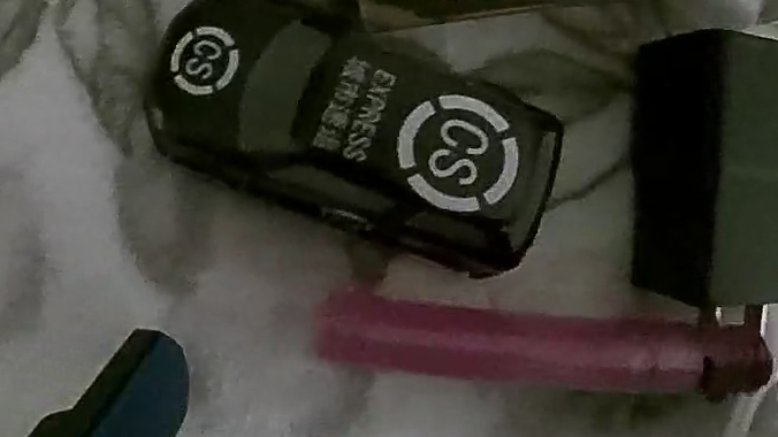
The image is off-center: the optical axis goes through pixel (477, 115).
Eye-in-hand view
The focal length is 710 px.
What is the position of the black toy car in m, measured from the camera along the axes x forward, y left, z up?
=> 0.103, 0.018, 0.001
